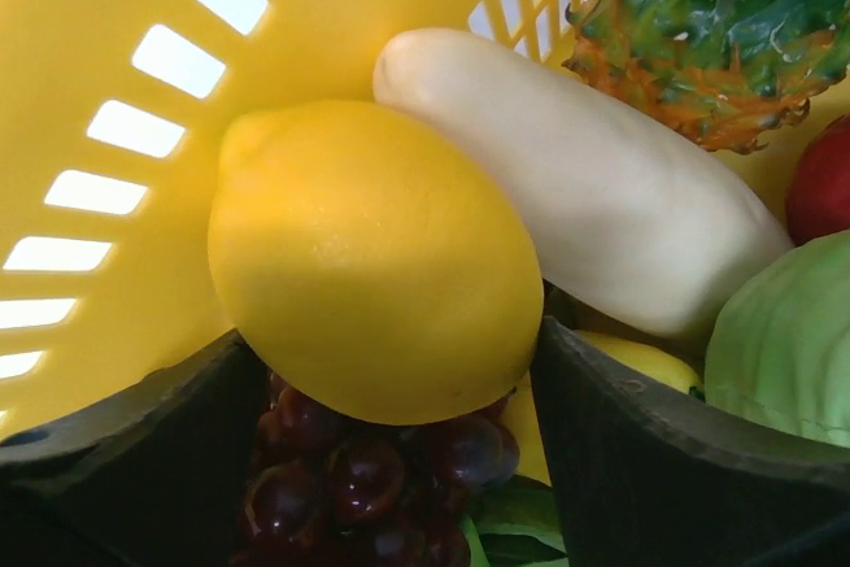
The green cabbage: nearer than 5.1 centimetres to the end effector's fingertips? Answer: nope
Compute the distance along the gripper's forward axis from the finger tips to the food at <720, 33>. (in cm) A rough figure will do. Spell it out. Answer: seven centimetres
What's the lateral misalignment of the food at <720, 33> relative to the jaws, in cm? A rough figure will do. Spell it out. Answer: right: ten centimetres
